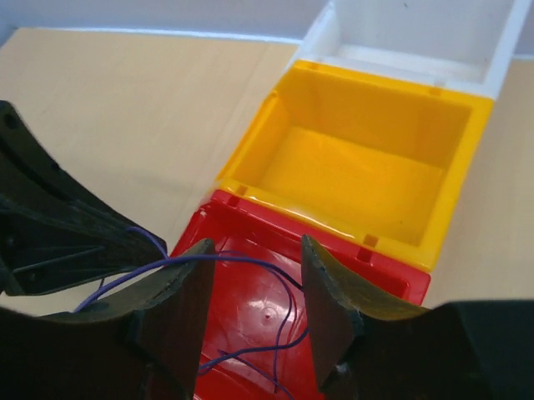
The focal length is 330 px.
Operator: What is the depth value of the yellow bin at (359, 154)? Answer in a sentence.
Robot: It's about 0.292m away.
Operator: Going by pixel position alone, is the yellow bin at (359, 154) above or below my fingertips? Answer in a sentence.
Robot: In the 2D image, the yellow bin at (359, 154) is above the fingertips.
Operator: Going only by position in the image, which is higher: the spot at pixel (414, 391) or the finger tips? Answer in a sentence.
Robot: The finger tips are higher in the image.
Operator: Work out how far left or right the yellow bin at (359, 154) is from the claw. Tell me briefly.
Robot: Should be 0.086m right.
